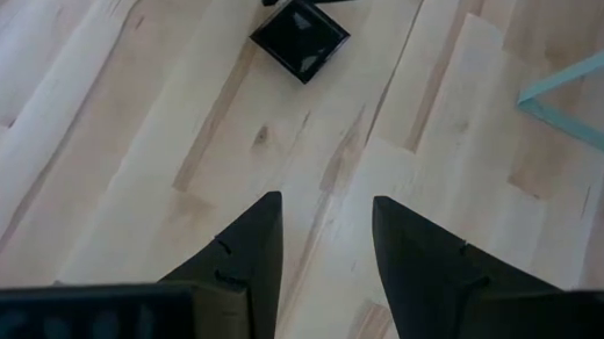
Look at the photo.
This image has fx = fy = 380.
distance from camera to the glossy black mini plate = 326 millimeters
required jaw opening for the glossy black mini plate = 60 millimeters
